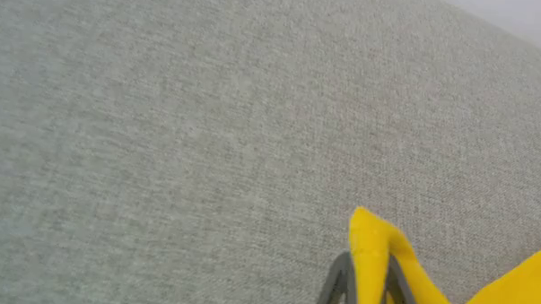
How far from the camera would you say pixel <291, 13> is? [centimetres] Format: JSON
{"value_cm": 21.5}
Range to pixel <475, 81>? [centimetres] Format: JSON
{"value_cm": 22.2}
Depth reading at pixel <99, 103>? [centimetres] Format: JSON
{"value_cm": 15.7}
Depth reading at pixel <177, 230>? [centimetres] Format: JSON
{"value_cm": 13.4}
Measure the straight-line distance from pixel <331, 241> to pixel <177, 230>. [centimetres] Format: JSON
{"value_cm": 4.6}
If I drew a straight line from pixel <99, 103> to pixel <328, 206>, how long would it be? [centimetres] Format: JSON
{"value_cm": 7.9}
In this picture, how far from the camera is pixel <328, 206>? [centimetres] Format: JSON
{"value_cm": 14.8}
